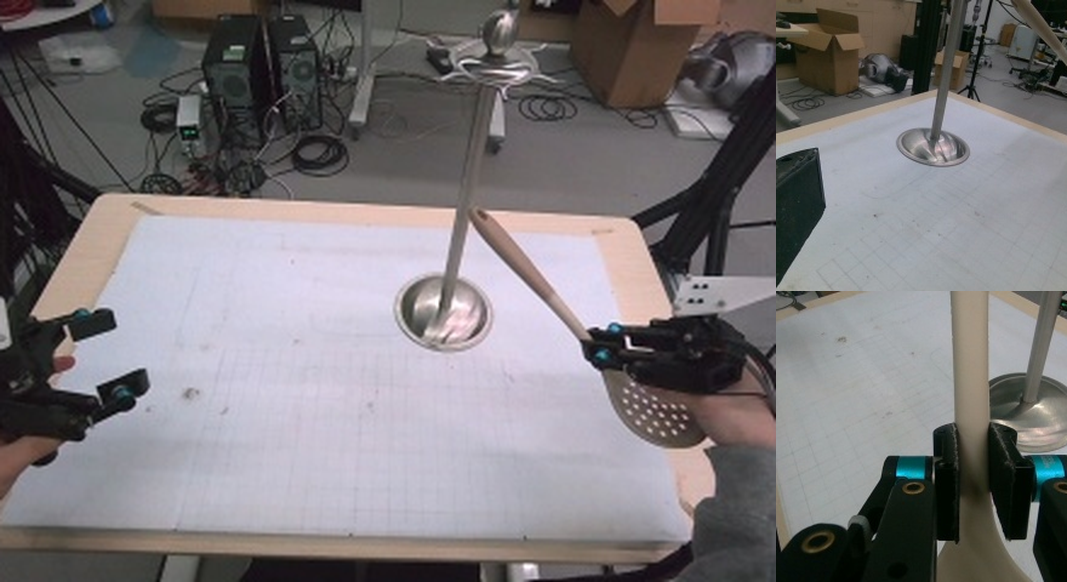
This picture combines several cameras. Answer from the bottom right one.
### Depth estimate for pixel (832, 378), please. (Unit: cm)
around 45.2 centimeters

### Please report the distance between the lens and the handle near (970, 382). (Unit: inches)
around 3.4 inches

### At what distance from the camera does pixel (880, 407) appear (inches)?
around 15.4 inches

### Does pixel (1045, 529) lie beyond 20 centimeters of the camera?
no

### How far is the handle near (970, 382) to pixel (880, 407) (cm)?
around 31.5 centimeters

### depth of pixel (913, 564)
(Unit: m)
around 0.045 meters

